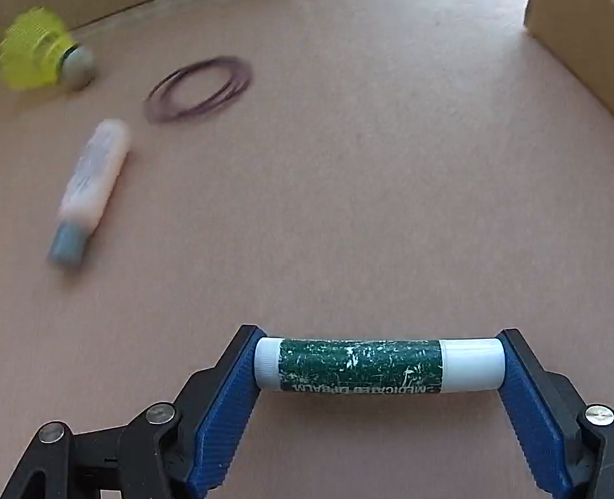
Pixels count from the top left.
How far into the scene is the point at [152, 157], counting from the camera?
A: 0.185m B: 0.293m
A: 0.185m
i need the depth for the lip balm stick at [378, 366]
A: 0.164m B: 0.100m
B: 0.100m
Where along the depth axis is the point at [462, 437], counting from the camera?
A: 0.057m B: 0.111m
B: 0.111m
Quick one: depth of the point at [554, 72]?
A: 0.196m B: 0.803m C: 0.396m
A: 0.196m
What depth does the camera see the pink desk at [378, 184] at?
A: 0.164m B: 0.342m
A: 0.164m
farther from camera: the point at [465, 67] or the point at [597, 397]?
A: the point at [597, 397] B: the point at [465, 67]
B: the point at [465, 67]
